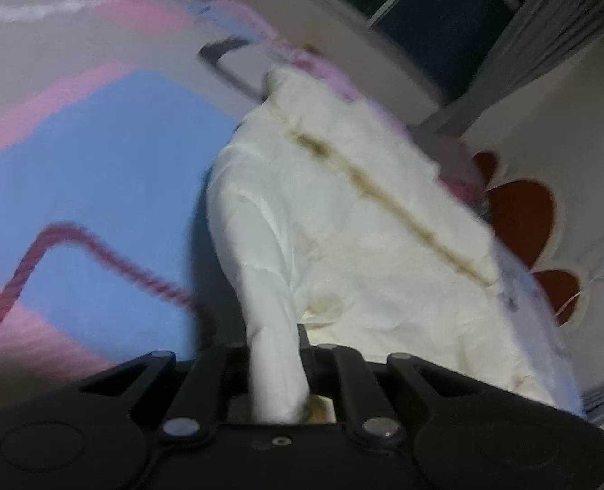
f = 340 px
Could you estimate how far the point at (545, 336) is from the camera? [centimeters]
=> 77.1
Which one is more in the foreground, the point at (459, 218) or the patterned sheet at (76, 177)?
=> patterned sheet at (76, 177)
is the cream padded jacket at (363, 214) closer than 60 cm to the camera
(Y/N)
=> Y
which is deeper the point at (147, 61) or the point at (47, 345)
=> point at (147, 61)
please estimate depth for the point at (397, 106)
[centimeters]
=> 195.9
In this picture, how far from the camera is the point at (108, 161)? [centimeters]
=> 17.7
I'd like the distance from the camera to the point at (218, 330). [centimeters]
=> 16.6
